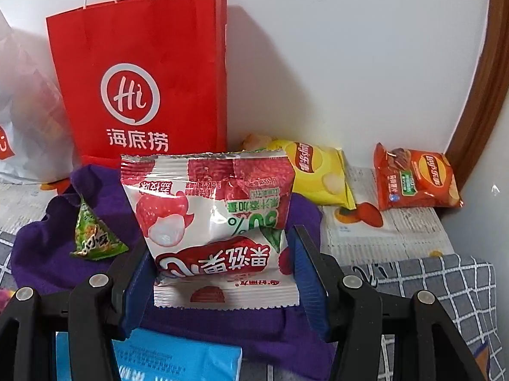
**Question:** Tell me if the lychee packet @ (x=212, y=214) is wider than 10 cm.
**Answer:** No

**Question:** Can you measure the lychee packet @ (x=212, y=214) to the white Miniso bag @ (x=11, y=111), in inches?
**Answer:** 14.9 in

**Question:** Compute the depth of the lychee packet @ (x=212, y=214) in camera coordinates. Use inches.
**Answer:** 3.4 in

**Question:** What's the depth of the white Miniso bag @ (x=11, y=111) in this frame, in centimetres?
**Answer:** 28.7 cm

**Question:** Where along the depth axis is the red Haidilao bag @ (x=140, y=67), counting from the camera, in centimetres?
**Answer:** 27.7 cm

